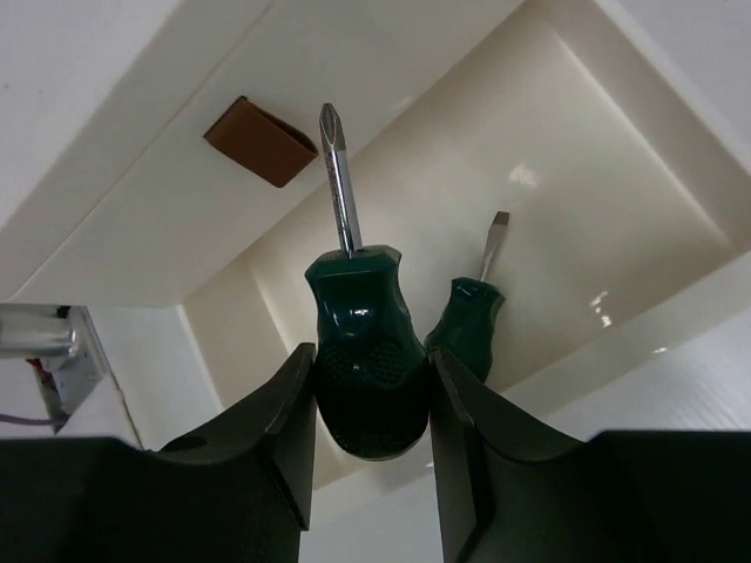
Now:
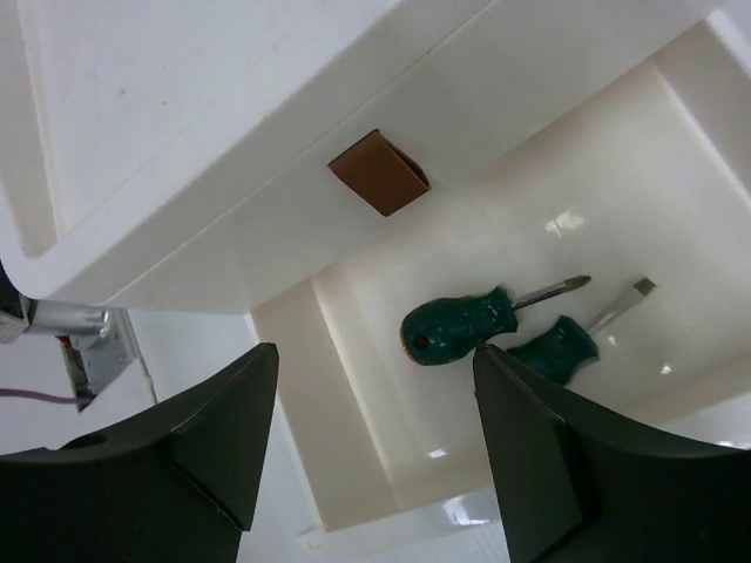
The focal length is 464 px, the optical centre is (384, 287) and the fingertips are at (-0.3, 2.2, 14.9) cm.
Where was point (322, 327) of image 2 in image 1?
[265, 315]
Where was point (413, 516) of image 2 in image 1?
[363, 475]
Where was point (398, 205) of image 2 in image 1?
[289, 175]
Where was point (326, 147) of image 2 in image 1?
[195, 117]
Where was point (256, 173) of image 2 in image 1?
[130, 148]
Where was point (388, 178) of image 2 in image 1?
[270, 148]
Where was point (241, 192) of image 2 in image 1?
[122, 170]
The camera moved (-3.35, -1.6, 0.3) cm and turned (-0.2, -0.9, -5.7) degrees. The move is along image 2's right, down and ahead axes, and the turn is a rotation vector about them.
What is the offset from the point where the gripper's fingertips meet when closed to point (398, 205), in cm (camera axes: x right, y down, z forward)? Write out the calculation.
In image 1: (289, 175)
Lens distortion: small
Without the rotation = (289, 175) rotated by (0.2, 0.9, 5.7) degrees = (308, 165)
Shift in x = 308 - 398 = -90 px
Pixels from centre = 308 - 384 = -76 px
Depth = (focal length * move right - pixels from centre * move ahead) / shift = (464 * (-3.35) - (-76) * 0.3) / (-90) = (-1554.4 - (-22.8)) / (-90) = -1531.6 / (-90) = 17.0 cm
Right of the camera = (x - centre x) * depth / focal length = (398 - 384) * 17.0 / 464 = 0.5 cm
Down from the camera = (y - centre y) * depth / focal length = (205 - 287) * 17.0 / 464 = -3.0 cm
Offset = (right, down, depth) - fingertips = (0.5, -3.0, 17.0) - (-0.3, 2.2, 14.9) = (0.8, -5.2, 2.1) cm
Between the fingers? no
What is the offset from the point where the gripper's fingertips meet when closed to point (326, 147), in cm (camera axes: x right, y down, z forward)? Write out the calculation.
In image 1: (195, 117)
Lens distortion: small
Without the rotation = (195, 117) rotated by (0.2, 0.9, 5.7) degrees = (221, 99)
Shift in x = 221 - 326 = -105 px
Pixels from centre = 221 - 384 = -163 px
Depth = (focal length * move right - pixels from centre * move ahead) / shift = (464 * (-3.35) - (-163) * 0.3) / (-105) = (-1554.4 - (-48.9)) / (-105) = -1505.5 / (-105) = 14.3 cm
Right of the camera = (x - centre x) * depth / focal length = (326 - 384) * 14.3 / 464 = -1.8 cm
Down from the camera = (y - centre y) * depth / focal length = (147 - 287) * 14.3 / 464 = -4.3 cm
Offset = (right, down, depth) - fingertips = (-1.8, -4.3, 14.3) - (-0.3, 2.2, 14.9) = (-1.5, -6.5, -0.6) cm
Between the fingers? no
